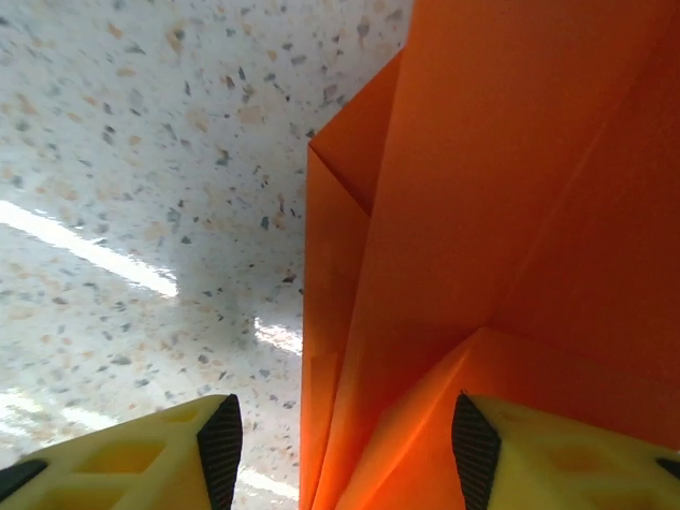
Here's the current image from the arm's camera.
I need to know if the spot at pixel <348, 282> is closer than 14 cm to the camera. -> yes
I need to know if the spot at pixel <495, 420> is closer than 10 cm to the camera. -> yes
I need to know if the spot at pixel <569, 360> is closer than 7.2 cm to the camera. -> no
I need to know if the spot at pixel <181, 222> is closer than 4 cm to the camera. -> no
I need to know if the spot at pixel <461, 357> is closer than 20 cm to the camera. -> yes
I need to know if the spot at pixel <493, 387> is closer than 6.3 cm to the camera. -> no
how far between the spot at pixel <569, 360> and the spot at pixel <348, 282>
Measure in centimetres. -> 6.4 cm
What's the camera depth reading for the spot at pixel <515, 373>? Measure in centimetres. -> 11.0 cm
